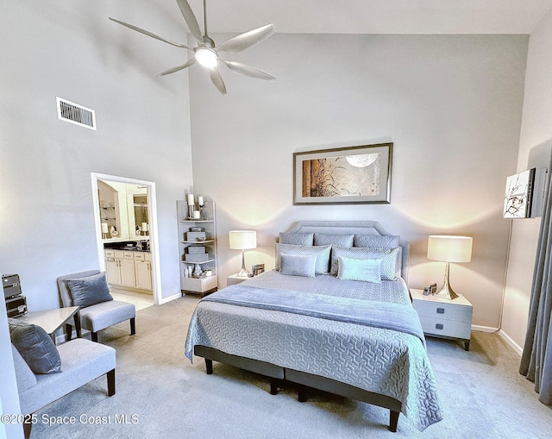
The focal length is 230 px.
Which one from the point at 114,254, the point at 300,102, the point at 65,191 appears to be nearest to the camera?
the point at 65,191

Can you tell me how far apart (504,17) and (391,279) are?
122 inches

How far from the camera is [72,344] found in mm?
1957

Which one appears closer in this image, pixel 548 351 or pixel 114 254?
pixel 548 351

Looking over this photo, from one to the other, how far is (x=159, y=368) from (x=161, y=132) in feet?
11.5

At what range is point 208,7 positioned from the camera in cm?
334

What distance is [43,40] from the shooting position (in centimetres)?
258

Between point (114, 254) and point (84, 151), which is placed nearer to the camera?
point (84, 151)

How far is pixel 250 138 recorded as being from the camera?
13.4ft

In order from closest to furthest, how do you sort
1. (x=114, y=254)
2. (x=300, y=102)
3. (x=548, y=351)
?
(x=548, y=351) < (x=300, y=102) < (x=114, y=254)

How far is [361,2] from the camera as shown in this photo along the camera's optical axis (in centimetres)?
282

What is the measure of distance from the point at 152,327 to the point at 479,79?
17.2 feet

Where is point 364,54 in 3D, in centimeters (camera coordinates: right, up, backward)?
(125, 233, -331)

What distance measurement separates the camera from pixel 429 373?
1.46 meters

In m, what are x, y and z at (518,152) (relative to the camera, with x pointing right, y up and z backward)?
(2.85, 0.79, -2.75)

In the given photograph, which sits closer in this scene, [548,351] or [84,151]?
[548,351]

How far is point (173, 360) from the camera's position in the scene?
245cm

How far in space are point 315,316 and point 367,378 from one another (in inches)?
20.4

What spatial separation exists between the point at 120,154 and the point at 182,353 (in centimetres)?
283

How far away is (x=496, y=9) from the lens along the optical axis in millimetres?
2457

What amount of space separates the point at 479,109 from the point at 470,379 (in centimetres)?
299

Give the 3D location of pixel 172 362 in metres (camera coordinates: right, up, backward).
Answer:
(-1.06, -1.47, -2.40)

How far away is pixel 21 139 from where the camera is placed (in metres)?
2.42
